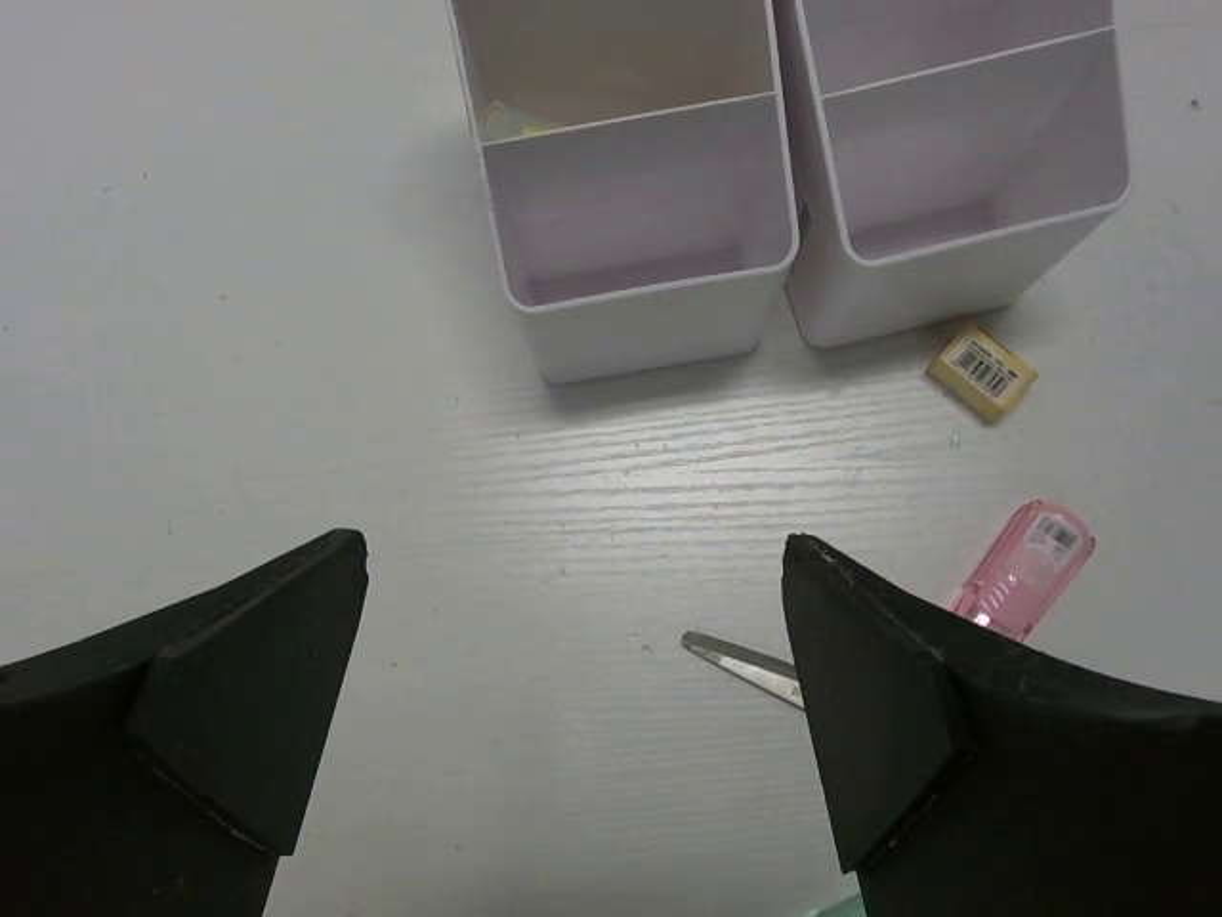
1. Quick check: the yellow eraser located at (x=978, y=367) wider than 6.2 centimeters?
Nope.
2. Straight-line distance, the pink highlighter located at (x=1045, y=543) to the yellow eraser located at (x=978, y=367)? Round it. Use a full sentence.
Measured in 3D, the distance from the pink highlighter located at (x=1045, y=543) to the yellow eraser located at (x=978, y=367) is 7 centimeters.
